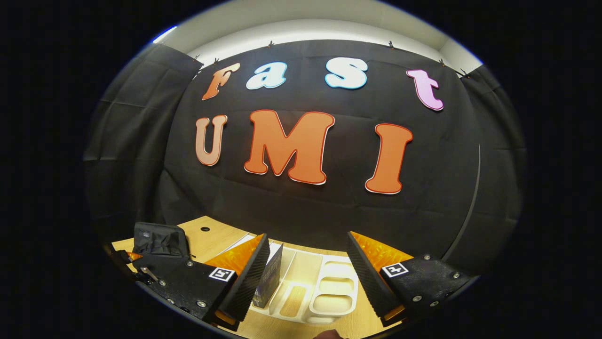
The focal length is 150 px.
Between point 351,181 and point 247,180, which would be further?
point 247,180

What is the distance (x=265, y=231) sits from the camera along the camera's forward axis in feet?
2.313

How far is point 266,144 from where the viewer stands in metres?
0.591

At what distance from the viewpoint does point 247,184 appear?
66.4 centimetres

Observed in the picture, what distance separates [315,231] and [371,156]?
0.428 m

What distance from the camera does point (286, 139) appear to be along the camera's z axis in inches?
22.16

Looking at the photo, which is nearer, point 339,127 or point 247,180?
point 339,127

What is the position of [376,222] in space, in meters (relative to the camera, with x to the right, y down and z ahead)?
(0.300, 0.224, 0.540)

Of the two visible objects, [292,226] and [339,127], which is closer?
[339,127]

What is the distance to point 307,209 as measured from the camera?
1.991 ft

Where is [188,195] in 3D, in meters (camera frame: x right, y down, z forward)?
(-0.798, 0.170, 0.828)

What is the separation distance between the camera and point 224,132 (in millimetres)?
651

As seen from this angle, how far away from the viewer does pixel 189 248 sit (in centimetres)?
43.5

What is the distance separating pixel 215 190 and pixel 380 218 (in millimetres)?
833

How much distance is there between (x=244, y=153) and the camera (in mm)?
636

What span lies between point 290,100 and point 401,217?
27.70 inches

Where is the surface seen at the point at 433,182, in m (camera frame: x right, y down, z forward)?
(0.528, 0.038, 0.443)

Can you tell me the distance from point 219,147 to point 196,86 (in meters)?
0.629

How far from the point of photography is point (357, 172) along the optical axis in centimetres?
52.0

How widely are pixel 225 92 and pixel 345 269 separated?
0.995 m

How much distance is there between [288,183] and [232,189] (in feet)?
1.038
